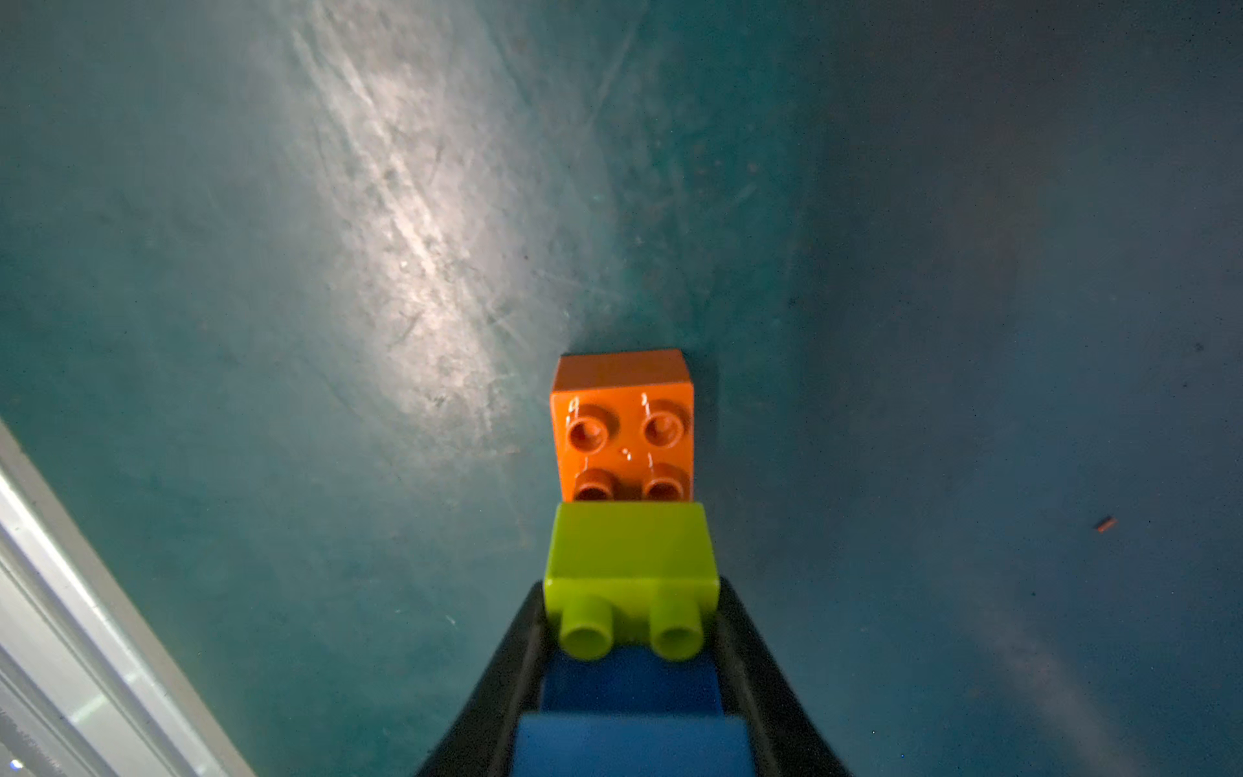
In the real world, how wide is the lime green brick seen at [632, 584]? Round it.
3 centimeters wide.
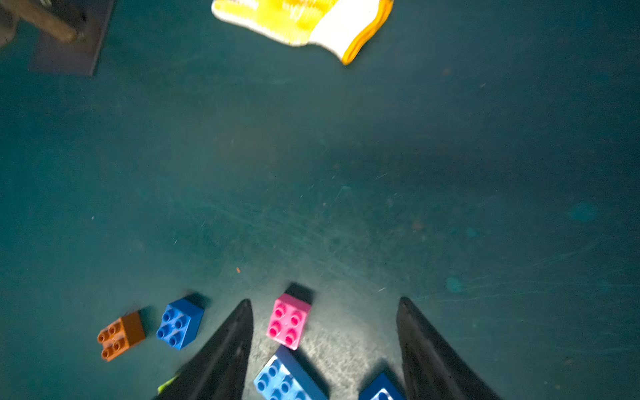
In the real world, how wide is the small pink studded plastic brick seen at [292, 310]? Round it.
3 centimeters wide.
